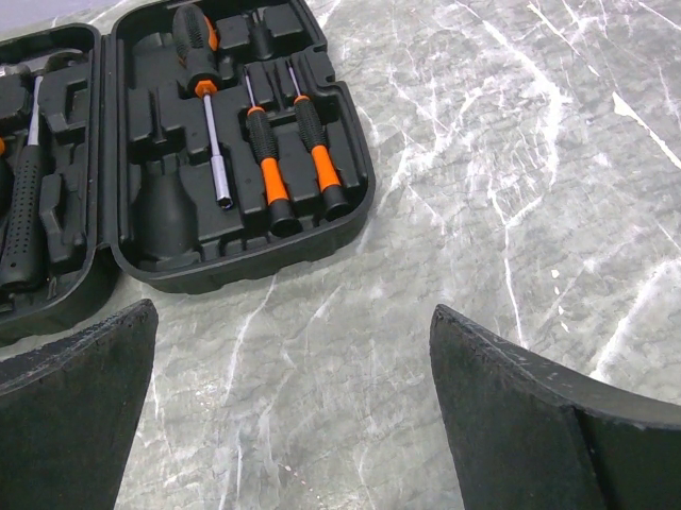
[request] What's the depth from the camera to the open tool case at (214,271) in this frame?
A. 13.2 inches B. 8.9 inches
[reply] B. 8.9 inches
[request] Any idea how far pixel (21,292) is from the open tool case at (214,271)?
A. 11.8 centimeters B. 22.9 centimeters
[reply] A. 11.8 centimeters
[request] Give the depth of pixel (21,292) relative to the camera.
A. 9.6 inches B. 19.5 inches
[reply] A. 9.6 inches
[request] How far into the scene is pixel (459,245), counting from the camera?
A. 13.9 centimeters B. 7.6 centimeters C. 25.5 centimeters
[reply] C. 25.5 centimeters
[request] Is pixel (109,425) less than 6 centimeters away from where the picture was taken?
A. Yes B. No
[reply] B. No
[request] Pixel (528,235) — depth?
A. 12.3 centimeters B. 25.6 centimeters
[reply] B. 25.6 centimeters
